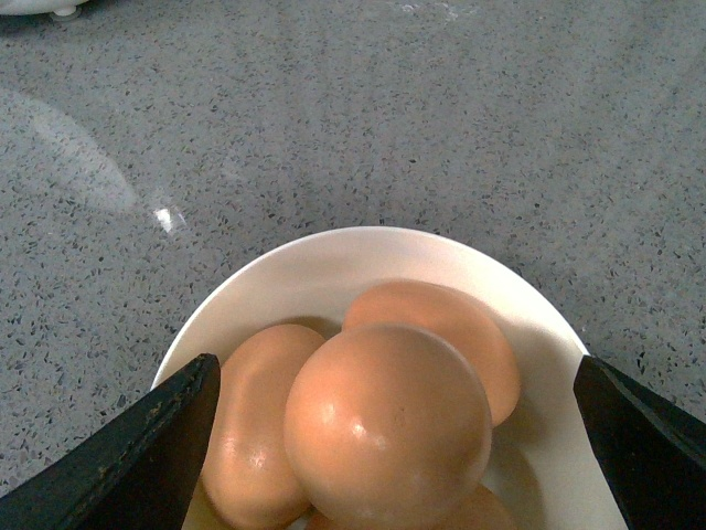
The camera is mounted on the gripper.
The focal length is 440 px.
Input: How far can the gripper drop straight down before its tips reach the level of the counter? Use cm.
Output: Approx. 6.1 centimetres.
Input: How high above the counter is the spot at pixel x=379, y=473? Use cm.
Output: Approx. 7.1 centimetres.
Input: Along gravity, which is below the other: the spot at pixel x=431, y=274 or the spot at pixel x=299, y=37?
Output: The spot at pixel x=299, y=37.
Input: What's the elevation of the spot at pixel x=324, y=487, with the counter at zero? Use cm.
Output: Approx. 6.5 centimetres.
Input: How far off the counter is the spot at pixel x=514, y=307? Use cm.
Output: Approx. 4.3 centimetres.
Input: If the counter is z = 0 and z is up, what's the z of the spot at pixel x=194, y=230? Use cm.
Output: Approx. 0.0 centimetres.
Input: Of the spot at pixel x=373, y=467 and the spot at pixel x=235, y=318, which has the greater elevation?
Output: The spot at pixel x=373, y=467.
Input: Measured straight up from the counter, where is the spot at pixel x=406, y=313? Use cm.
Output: Approx. 4.3 centimetres.
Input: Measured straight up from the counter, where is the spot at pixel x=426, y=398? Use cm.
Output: Approx. 7.5 centimetres.
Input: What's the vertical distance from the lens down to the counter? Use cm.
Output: Approx. 15.9 centimetres.
